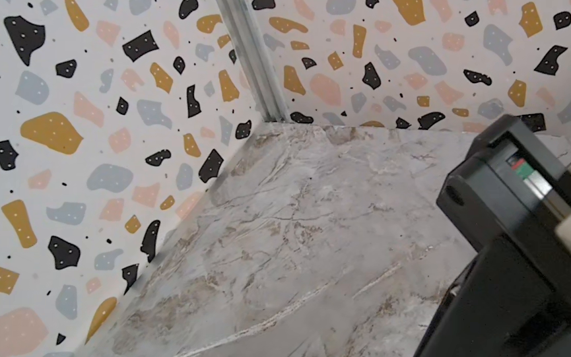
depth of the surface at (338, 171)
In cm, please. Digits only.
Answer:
64.3
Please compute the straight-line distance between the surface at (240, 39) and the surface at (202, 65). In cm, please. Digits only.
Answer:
9.2
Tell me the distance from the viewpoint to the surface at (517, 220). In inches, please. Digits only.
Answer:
4.4
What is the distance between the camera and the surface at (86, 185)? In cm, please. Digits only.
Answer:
58.5
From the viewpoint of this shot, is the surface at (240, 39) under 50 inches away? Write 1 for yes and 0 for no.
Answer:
1
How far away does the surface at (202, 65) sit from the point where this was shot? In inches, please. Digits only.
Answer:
28.7
